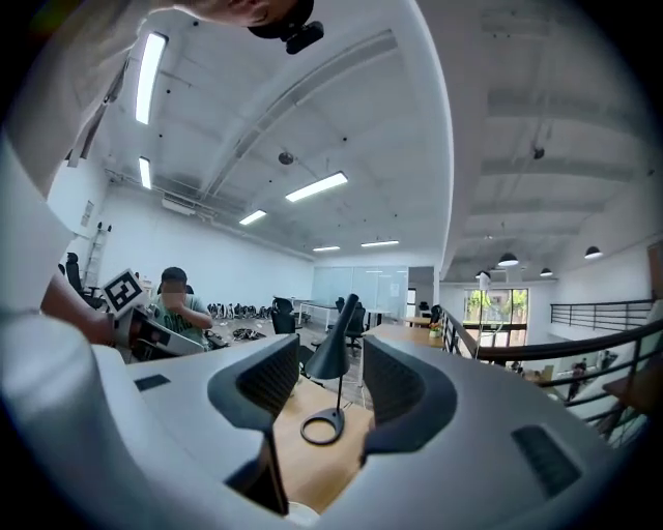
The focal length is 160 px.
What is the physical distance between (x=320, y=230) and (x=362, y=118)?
4.514 metres

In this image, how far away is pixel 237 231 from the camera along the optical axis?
4.622 metres

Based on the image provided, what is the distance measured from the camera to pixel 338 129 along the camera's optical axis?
6.622ft

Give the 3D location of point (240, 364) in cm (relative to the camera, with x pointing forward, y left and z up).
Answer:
(5.3, 3.9, -4.4)

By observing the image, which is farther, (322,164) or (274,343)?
(322,164)

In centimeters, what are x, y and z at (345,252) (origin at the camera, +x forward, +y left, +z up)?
(623.7, -53.7, 37.8)

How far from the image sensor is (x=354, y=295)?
0.605 m

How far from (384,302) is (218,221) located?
609.4cm

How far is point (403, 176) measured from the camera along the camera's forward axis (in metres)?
2.836

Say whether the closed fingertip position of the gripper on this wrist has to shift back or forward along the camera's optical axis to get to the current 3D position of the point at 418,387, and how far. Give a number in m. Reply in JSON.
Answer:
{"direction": "back", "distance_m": 0.059}

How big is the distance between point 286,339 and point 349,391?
7.479ft

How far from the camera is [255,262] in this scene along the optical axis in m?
5.349

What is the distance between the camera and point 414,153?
2228mm

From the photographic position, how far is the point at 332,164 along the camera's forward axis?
109.20 inches

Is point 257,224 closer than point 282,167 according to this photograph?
No

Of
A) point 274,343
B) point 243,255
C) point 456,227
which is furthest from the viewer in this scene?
point 243,255

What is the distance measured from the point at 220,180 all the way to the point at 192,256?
2.405m

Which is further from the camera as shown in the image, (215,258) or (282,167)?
(215,258)

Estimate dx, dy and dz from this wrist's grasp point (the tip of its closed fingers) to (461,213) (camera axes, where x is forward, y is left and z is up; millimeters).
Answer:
(1220, -1369, 556)

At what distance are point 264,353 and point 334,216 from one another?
5148mm

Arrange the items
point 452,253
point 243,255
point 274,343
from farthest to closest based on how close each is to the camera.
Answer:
point 243,255, point 452,253, point 274,343

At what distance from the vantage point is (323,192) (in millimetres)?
3726

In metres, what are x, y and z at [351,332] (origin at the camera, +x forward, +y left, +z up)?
(3.109, -0.413, -1.513)

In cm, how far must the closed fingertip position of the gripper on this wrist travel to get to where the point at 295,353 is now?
2.5

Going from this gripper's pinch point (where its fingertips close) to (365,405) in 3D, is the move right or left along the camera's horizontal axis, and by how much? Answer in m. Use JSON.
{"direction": "right", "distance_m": 0.383}

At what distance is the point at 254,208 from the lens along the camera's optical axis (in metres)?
4.630

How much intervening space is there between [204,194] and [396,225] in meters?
5.876
